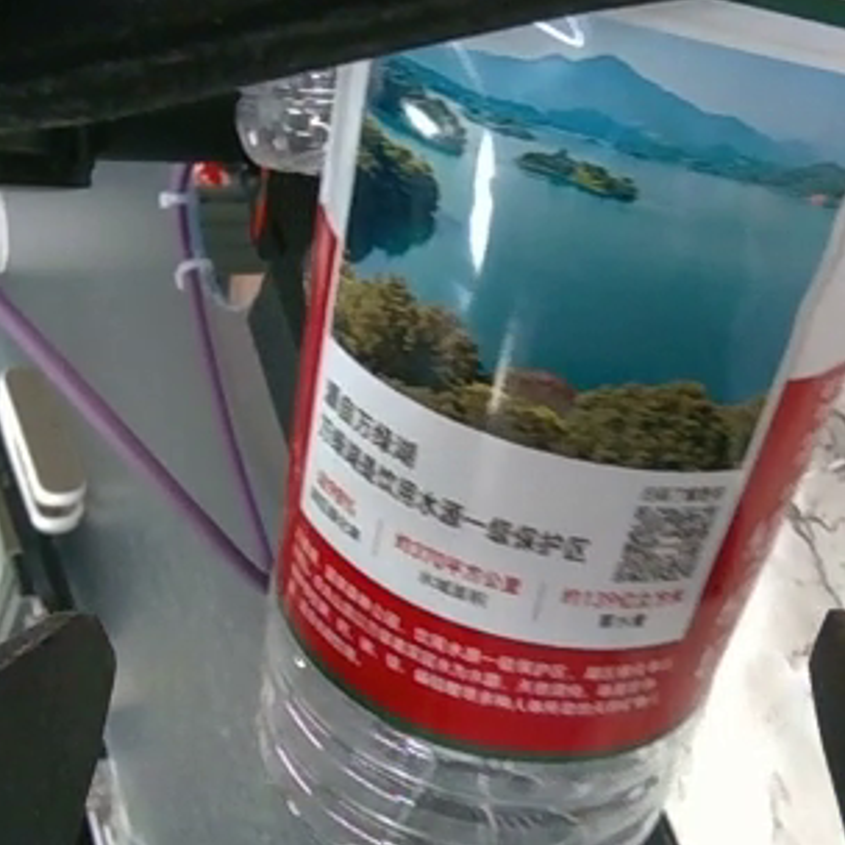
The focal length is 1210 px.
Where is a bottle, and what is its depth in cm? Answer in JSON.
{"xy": [626, 182], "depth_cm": 10.7}
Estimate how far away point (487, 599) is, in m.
0.13
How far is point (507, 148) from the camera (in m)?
0.11
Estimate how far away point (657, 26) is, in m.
0.10
